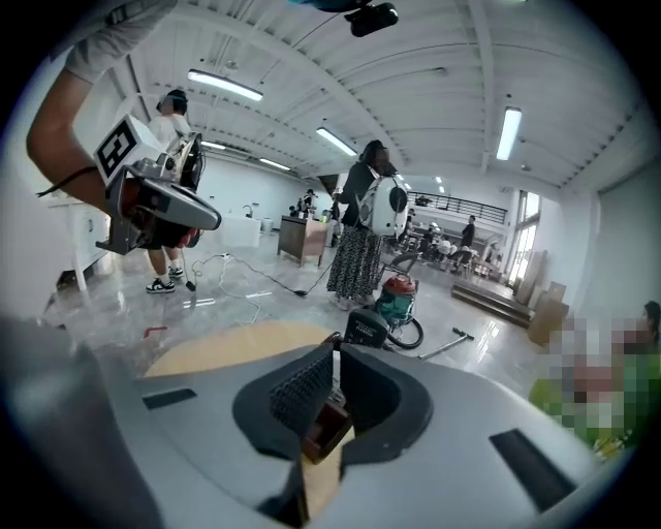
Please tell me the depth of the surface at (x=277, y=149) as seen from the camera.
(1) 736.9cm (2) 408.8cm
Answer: (2) 408.8cm
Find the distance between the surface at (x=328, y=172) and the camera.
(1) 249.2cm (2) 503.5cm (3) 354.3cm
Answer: (2) 503.5cm
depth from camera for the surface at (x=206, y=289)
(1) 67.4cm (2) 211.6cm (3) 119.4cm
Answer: (3) 119.4cm
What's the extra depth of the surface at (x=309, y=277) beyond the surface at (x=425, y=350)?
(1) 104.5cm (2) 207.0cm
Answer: (1) 104.5cm
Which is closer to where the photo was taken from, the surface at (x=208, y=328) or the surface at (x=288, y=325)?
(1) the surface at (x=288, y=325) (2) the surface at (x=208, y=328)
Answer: (1) the surface at (x=288, y=325)
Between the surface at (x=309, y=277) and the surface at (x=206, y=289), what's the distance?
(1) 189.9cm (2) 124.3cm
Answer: (2) 124.3cm
